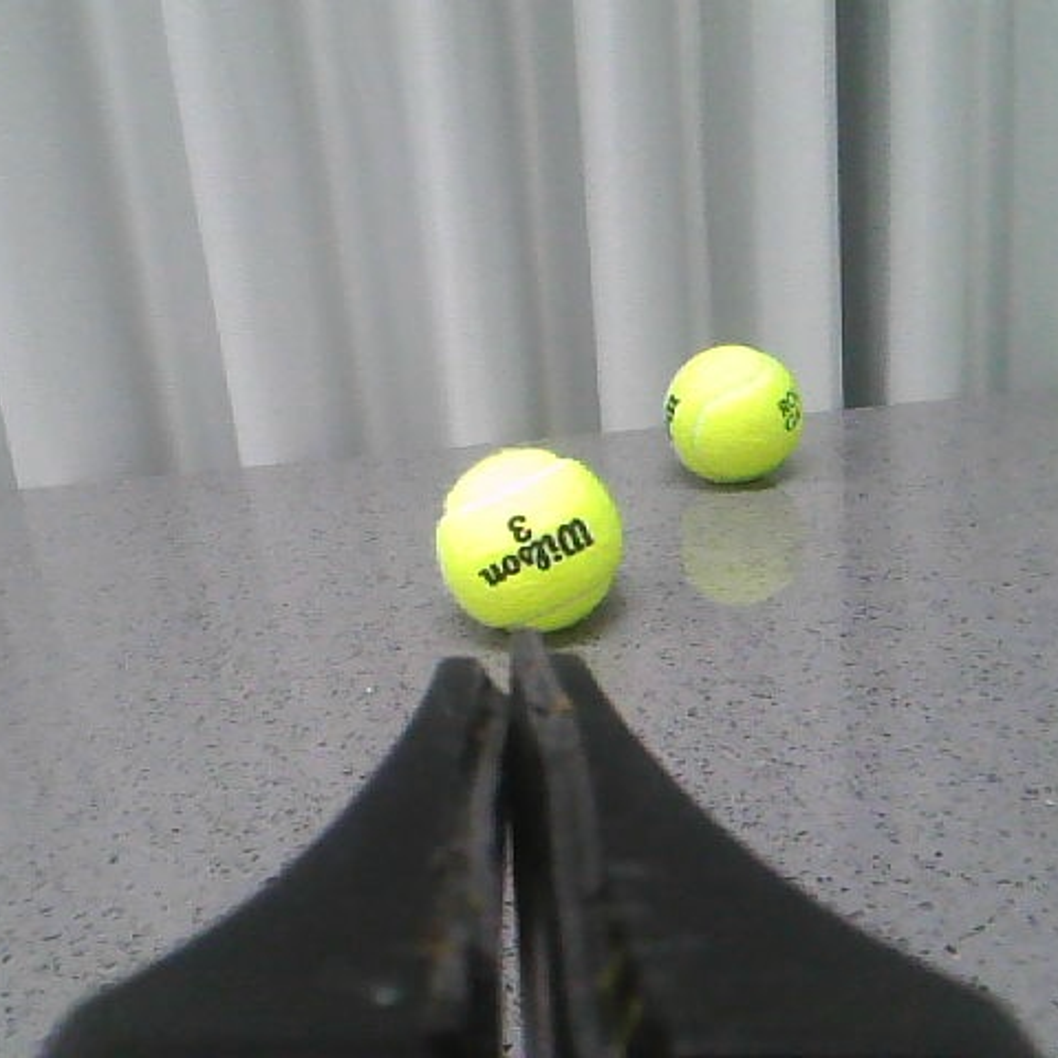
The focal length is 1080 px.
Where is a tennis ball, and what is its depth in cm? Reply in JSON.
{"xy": [530, 534], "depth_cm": 36.9}
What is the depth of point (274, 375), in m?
0.671
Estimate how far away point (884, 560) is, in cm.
43.1
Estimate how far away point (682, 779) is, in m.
0.300
